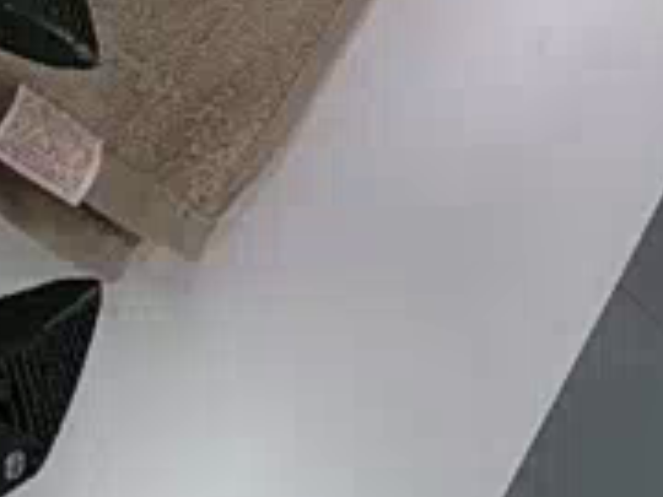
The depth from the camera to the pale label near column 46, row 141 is 20.4 cm.
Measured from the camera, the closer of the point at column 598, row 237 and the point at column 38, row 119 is the point at column 38, row 119.
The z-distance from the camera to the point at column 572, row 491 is 153.1 cm.
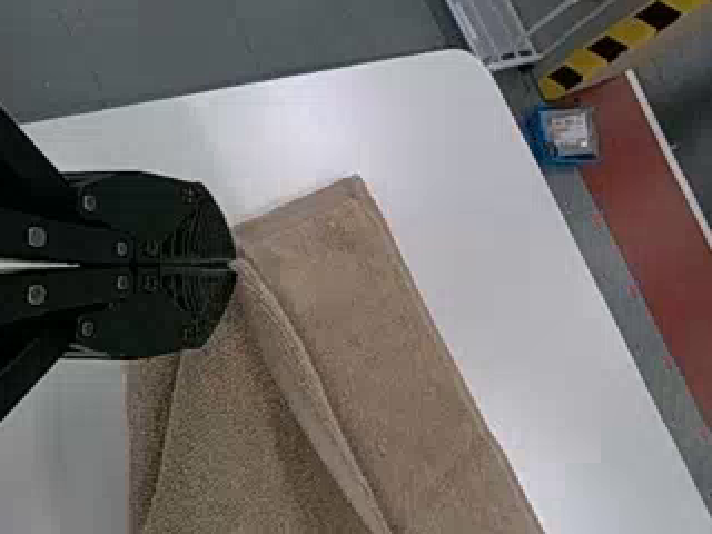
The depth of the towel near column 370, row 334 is 30.2 cm.
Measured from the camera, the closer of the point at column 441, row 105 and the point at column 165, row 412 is the point at column 165, row 412.
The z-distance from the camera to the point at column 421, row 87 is 38.6 cm.
